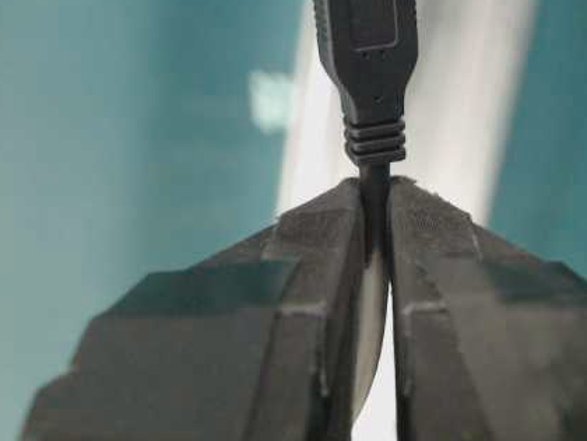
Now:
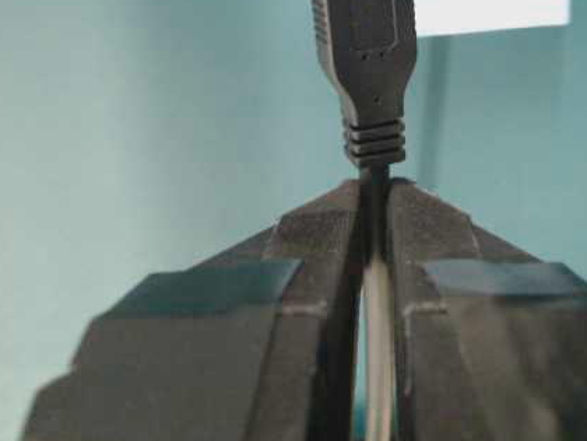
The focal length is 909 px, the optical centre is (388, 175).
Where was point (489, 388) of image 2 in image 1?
on the gripper
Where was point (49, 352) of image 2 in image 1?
out of view
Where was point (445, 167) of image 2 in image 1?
out of view
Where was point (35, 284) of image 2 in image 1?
out of view
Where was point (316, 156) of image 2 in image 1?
out of view
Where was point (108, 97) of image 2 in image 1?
out of view
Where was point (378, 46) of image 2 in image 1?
moved
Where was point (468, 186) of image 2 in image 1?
out of view
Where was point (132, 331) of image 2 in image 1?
on the gripper
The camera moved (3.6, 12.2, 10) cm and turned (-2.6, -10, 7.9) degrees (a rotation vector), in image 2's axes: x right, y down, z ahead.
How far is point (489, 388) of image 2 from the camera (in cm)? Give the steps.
Match in image 1: it moves with the camera, so can't triangulate
Estimated depth ≈ 7.1 cm
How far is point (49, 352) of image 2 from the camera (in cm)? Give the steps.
Match in image 1: out of view, so can't triangulate
Estimated depth ≈ 26.8 cm
